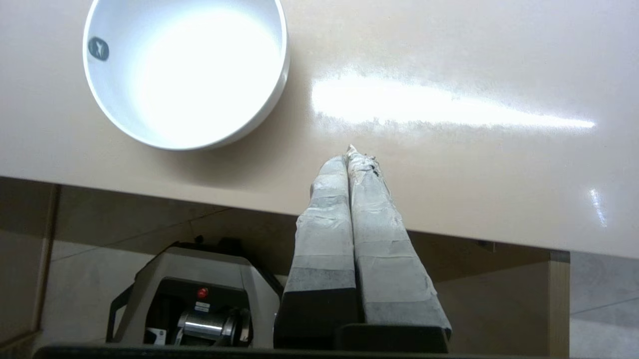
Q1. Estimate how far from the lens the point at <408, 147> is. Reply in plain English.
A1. It's 8.2 inches away.

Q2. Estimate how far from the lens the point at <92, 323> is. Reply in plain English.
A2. It's 51.0 inches away.

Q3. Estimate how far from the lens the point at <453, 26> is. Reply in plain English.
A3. It's 8.2 inches away.

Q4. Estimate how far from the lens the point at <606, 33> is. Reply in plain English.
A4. It's 7.9 inches away.

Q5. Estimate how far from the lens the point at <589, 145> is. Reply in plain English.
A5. It's 7.9 inches away.

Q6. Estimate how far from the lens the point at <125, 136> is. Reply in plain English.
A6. It's 8.7 inches away.

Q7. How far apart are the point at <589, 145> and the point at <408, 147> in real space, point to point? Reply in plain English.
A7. Somewhere around 4.5 inches.

